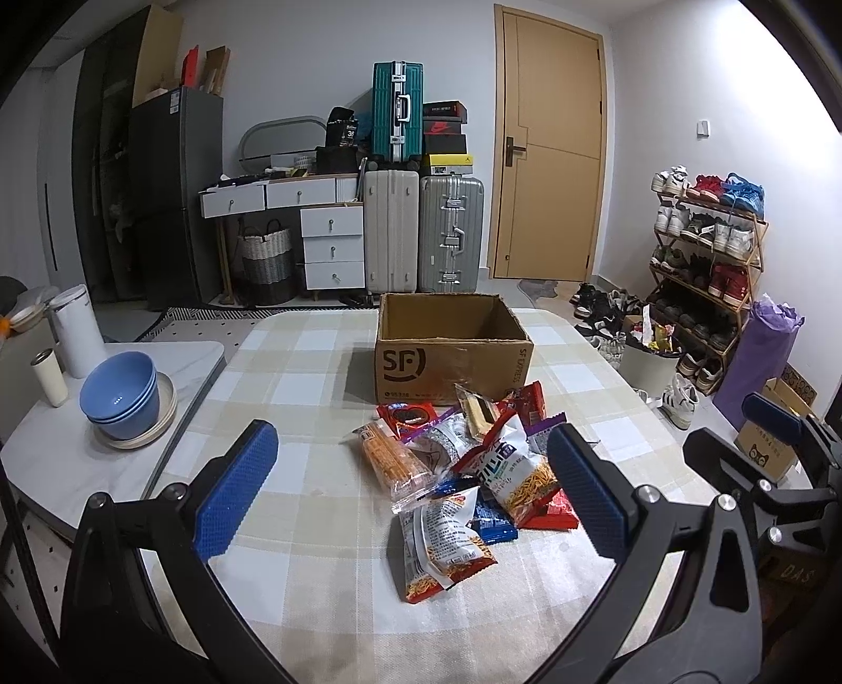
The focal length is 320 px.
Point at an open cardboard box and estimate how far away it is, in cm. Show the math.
Location: (453, 347)
Edges: (374, 349), (533, 349)
Apparent size = 533 - 374 = 159 px
Physical size ≈ 20.5 cm
Distance from the camera = focal length × physical size / apparent size = 320 × 20.5 / 159 = 41.3 cm
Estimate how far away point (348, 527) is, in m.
0.283
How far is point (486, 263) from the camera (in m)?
2.398
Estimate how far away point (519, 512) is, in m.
0.271
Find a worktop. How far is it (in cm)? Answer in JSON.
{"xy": [295, 590], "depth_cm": 20.3}
